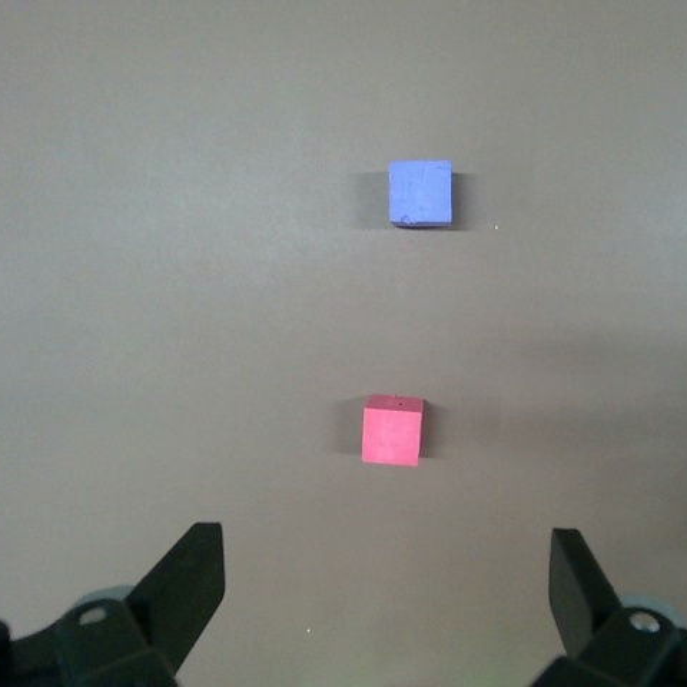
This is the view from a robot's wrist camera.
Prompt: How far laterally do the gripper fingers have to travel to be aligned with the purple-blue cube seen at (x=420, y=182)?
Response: Right 7 mm.

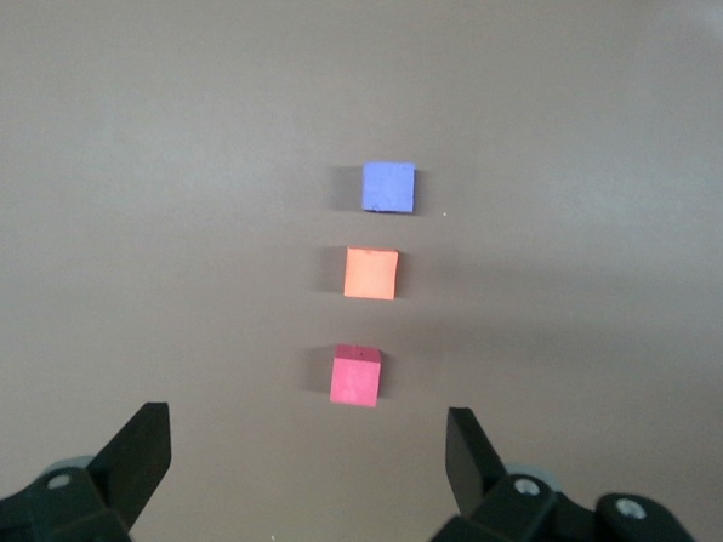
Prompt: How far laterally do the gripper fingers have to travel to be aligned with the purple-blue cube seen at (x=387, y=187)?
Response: Right 69 mm.

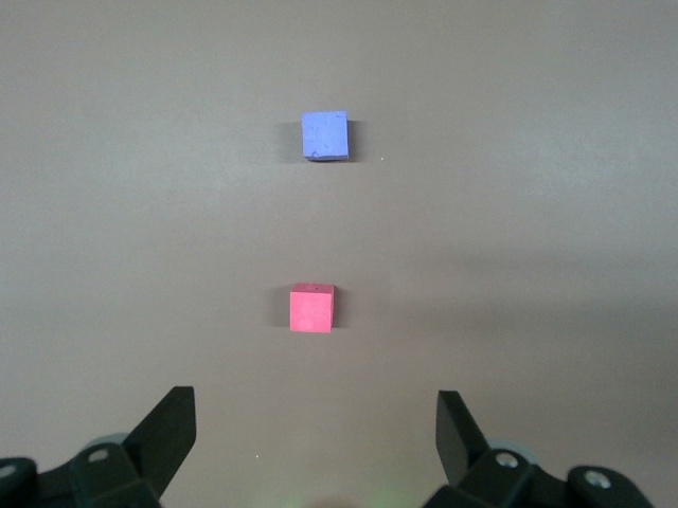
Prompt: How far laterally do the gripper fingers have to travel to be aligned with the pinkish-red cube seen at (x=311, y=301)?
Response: Left 34 mm.

